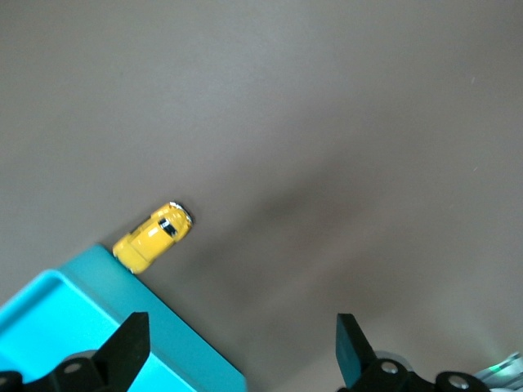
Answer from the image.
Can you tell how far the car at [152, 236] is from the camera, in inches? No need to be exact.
15 in

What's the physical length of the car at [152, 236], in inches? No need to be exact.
4 in

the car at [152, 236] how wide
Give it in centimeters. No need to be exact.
4 cm

